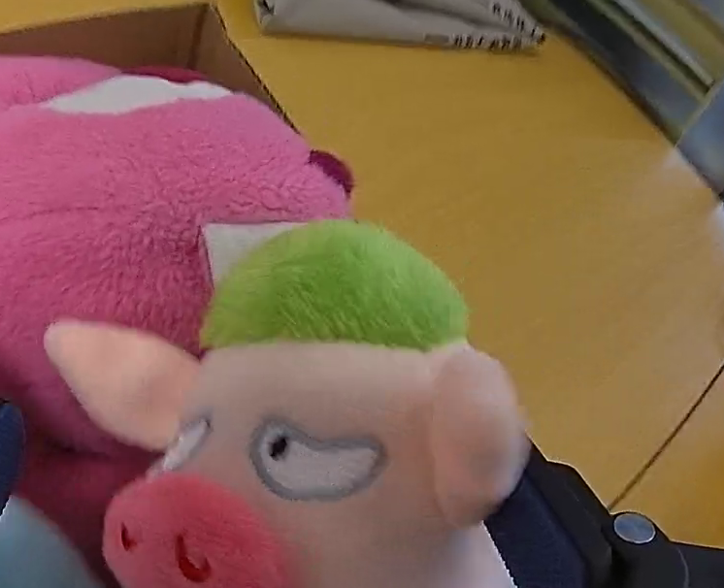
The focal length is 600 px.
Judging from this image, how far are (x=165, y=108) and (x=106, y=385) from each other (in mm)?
83

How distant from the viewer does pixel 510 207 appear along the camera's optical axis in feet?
1.330

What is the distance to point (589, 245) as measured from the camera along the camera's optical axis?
416 millimetres

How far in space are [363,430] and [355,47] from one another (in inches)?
16.39

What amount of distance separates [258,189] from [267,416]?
0.217 feet

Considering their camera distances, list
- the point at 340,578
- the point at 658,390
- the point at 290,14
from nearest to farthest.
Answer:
the point at 340,578, the point at 658,390, the point at 290,14

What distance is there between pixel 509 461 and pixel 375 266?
0.048 meters

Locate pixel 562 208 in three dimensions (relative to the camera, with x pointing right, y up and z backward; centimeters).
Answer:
(15.3, 6.1, -43.0)

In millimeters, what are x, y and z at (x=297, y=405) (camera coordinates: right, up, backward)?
(-12, -21, -110)

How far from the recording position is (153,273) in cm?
14.4

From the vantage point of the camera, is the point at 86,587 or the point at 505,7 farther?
the point at 505,7

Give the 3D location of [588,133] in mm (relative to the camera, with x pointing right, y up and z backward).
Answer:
(219, 143, -520)

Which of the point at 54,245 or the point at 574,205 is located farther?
the point at 574,205

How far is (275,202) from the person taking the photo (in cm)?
15.2

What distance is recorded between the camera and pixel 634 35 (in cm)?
60.3

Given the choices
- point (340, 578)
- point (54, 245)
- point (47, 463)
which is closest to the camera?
point (340, 578)

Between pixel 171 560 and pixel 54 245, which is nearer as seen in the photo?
pixel 171 560

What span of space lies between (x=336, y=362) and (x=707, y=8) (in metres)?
0.648

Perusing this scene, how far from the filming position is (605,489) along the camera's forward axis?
303mm

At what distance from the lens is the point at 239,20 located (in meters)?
0.426

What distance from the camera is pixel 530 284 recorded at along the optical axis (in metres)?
0.369

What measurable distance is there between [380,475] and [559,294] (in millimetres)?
300

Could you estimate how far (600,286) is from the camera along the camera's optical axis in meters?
0.396
